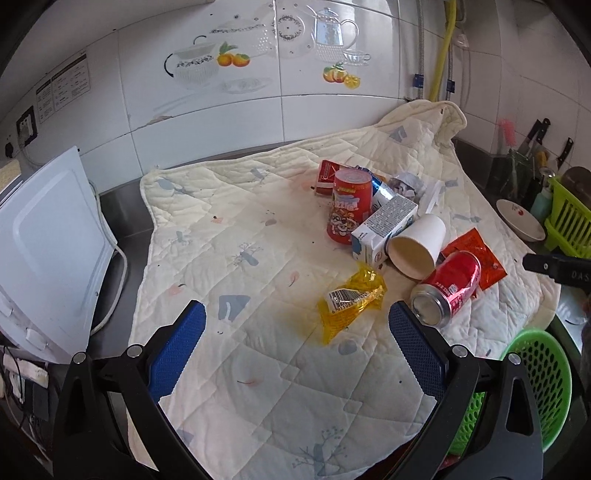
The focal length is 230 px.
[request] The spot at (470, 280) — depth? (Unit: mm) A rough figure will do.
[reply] 225 millimetres
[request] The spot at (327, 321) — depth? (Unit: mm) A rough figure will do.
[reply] 234 millimetres
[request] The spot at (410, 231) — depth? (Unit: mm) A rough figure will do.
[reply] 279 millimetres
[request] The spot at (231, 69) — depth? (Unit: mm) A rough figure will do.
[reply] 343 millimetres
